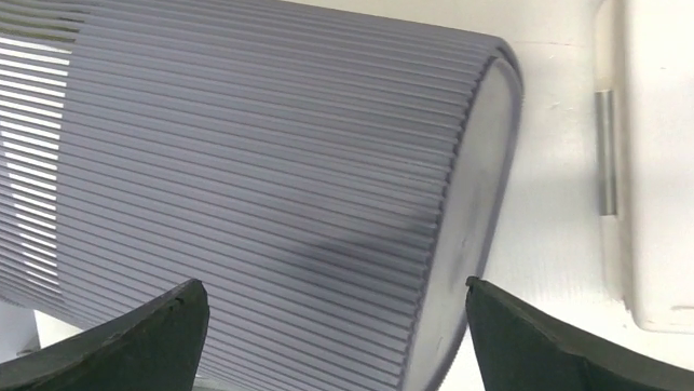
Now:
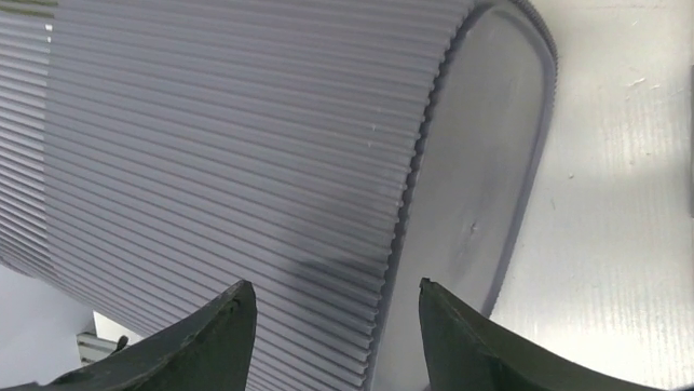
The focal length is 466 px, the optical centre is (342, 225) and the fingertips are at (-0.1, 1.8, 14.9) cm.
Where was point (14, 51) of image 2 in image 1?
[14, 73]
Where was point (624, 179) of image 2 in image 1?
[549, 184]
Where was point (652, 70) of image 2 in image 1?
[566, 95]
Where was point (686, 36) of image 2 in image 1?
[590, 69]
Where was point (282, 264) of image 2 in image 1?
[282, 256]
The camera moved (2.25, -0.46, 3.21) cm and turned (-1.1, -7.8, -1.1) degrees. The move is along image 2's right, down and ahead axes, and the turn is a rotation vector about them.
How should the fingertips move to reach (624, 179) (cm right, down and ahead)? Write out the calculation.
Same point in image 1: (549, 184)
Lens distortion: small
With the camera's turn undone = (549, 184) rotated by (1.1, 7.8, 1.1) degrees = (632, 176)
Shift in x = 632 - 624 = 8 px, too small to triangulate
Depth ≈ 28.0 cm
Right of the camera = (x - centre x) * depth / focal length = (624 - 342) * 28.0 / 466 = 16.9 cm
Down from the camera = (y - centre y) * depth / focal length = (179 - 225) * 28.0 / 466 = -2.8 cm
Offset = (right, down, depth) - fingertips = (16.9, -2.8, 28.0) - (-0.1, 1.8, 14.9) = (17.0, -4.6, 13.1) cm
Would closing now pinch that exact spot? no
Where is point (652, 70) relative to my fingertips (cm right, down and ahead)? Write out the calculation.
Same point in image 1: (566, 95)
Lens distortion: small, but the point shifts too little to triangulate reliably
Depth ≈ 26.5 cm
Right of the camera = (x - centre x) * depth / focal length = (652 - 342) * 26.5 / 466 = 17.6 cm
Down from the camera = (y - centre y) * depth / focal length = (70 - 225) * 26.5 / 466 = -8.8 cm
Offset = (right, down, depth) - fingertips = (17.6, -8.8, 26.5) - (-0.1, 1.8, 14.9) = (17.7, -10.6, 11.6) cm
Would closing now pinch that exact spot? no
